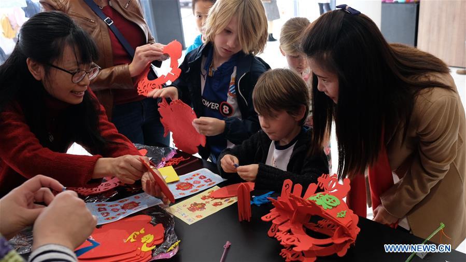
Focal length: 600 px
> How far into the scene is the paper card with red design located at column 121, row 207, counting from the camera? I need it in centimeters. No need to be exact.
159 centimeters.
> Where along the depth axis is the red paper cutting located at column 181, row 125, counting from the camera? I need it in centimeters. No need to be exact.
192 centimeters.
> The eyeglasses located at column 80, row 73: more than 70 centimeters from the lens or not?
Yes.
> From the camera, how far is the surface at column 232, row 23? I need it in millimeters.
1878 millimeters.
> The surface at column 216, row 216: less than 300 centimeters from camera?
Yes.
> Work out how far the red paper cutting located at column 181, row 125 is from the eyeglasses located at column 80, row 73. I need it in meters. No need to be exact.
0.43 meters.
